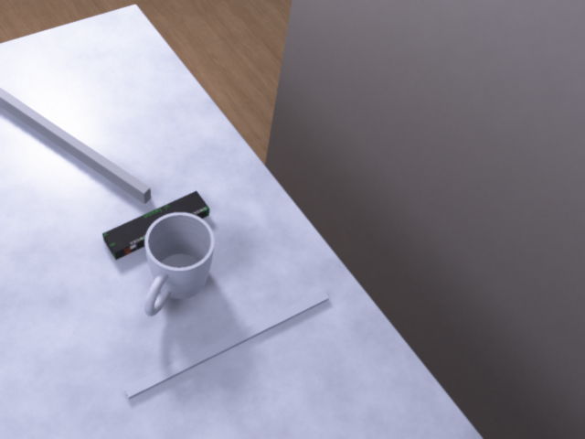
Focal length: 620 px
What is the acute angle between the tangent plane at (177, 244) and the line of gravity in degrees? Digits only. 6
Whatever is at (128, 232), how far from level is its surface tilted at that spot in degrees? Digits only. 0
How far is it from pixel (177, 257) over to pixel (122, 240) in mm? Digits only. 64
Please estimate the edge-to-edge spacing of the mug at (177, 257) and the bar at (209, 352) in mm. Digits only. 53
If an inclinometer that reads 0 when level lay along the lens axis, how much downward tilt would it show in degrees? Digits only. 55
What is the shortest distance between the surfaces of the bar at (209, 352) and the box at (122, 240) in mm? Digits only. 142
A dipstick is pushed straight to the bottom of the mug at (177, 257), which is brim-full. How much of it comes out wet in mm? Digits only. 72
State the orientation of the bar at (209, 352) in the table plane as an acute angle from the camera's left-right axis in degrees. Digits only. 31
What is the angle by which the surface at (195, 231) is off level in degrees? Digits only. 87
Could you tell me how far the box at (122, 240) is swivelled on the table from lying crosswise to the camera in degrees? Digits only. 35
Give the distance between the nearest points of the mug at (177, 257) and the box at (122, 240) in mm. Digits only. 22
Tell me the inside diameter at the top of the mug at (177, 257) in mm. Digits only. 64
